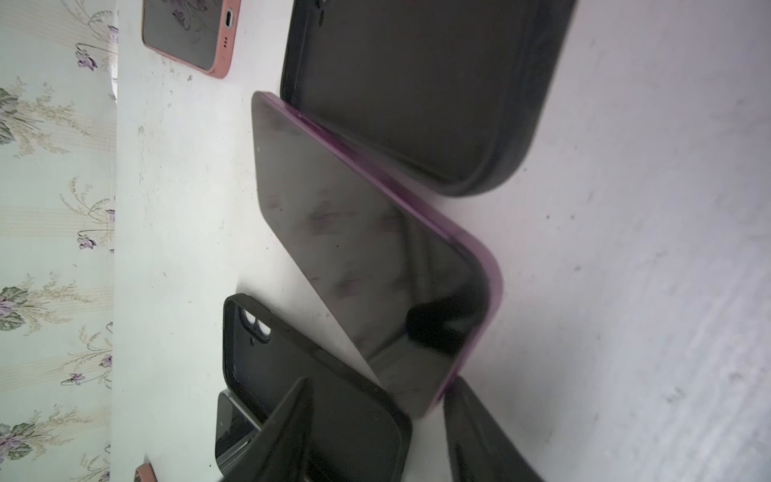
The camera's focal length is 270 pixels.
Q1. You're trying to reach the pink-cased phone @ (223, 56). Move left or right?
A1. Left.

Q2. Looking at this frame, how far are the fingertips from the black phone case @ (362, 429)?
A2. 61 millimeters.

Q3. How far does the TCP still need to travel forward to reach the level of the pink-cased phone @ (223, 56)?
A3. 163 millimeters.

Q4. What's the tool-frame vertical offset between the gripper's line and the pink-cased phone @ (223, 56)?
A4. Up: 109 millimeters.

